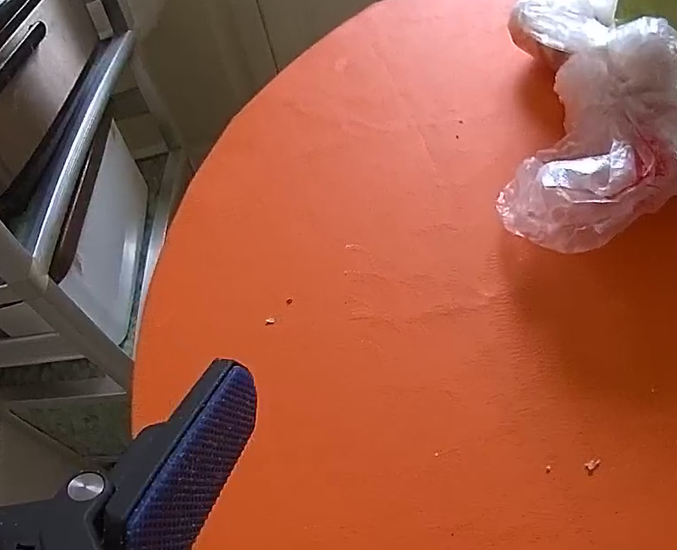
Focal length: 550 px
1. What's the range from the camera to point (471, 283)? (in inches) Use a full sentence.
Point (471, 283) lies at roughly 12.7 in from the camera.
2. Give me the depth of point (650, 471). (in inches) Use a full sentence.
Point (650, 471) has a depth from the camera of 9.3 in.
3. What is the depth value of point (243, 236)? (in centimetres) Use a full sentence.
The z-distance from the camera to point (243, 236) is 37.9 cm.
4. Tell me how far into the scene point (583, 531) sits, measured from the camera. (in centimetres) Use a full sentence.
Point (583, 531) has a depth from the camera of 23.1 cm.
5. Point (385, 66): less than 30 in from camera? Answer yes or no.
Yes
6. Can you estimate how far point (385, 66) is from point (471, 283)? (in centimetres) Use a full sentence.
The distance separating point (471, 283) and point (385, 66) is roughly 23.2 cm.
